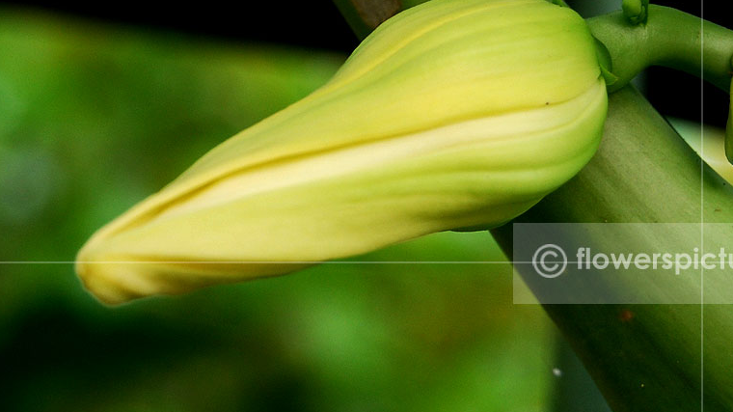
Report the depth value at point (617, 293). (Unit: millimetres) Leave out the unit. Answer: 145
please estimate depth for the pointed flower bud tip seen at (377, 152)
(Unit: millimetres) Leave out the unit. Answer: 125
Give me the range from the camera to point (618, 170). (Unit: millimetres) Leave out the unit. Answer: 144
depth of point (578, 46)
(Unit: millimetres) Leave out the unit. Answer: 134
depth from camera for point (223, 272)
(Unit: millimetres) Leave out the unit. Answer: 122
Distance of the pointed flower bud tip seen at (377, 152) relative to point (618, 170)? (Unit: millimetres) Leave out the unit. Answer: 32
